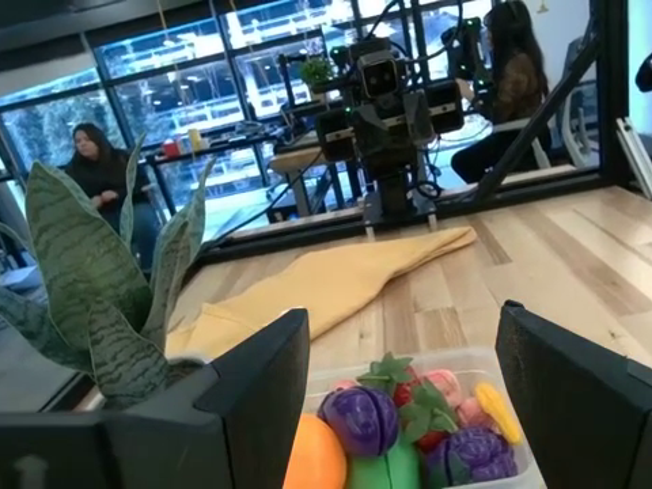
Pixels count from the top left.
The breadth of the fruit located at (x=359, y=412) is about 0.036 meters.
